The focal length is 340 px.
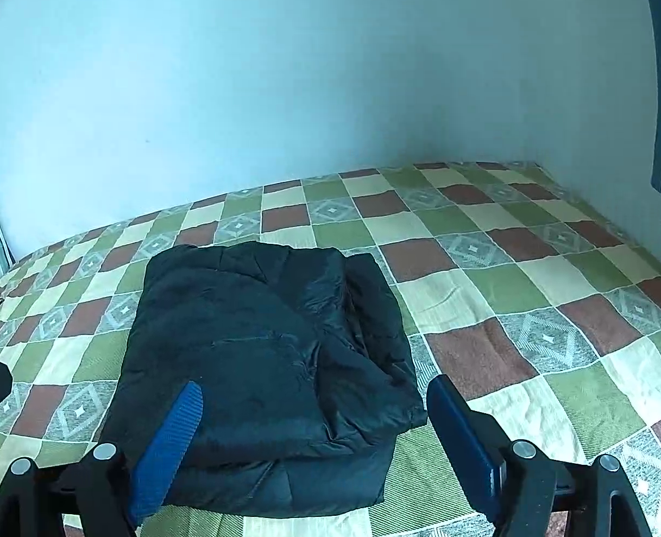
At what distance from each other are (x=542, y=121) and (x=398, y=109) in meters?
0.46

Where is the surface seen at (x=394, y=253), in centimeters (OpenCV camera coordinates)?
(10.5, -2.5, 54.0)

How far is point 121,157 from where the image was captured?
32.04 inches

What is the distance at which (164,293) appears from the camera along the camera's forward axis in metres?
0.36

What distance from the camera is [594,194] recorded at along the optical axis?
0.65 metres

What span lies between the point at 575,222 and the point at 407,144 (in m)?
0.50

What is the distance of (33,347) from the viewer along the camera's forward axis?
1.451 feet

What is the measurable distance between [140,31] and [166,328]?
0.90 m

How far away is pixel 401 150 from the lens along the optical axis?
89.0 cm

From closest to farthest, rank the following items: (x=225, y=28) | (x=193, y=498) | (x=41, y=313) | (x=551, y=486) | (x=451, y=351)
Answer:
(x=551, y=486), (x=193, y=498), (x=451, y=351), (x=41, y=313), (x=225, y=28)

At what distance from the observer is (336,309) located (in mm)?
332

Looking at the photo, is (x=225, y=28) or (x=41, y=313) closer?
(x=41, y=313)

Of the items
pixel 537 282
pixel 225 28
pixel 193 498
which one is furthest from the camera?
pixel 225 28

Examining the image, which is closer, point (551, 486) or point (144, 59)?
point (551, 486)

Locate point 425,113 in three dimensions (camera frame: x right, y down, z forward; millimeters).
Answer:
(269, -441, 845)

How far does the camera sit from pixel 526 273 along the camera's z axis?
1.480ft

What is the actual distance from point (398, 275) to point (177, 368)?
1.109 feet

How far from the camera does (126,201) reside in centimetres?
87.4

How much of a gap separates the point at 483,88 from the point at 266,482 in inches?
41.54

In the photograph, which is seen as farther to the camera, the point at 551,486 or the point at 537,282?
the point at 537,282

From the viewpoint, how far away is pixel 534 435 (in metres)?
0.24

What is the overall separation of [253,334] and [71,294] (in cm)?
59.3

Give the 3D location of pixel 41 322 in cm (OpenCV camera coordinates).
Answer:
(-61.9, 10.3, 50.6)
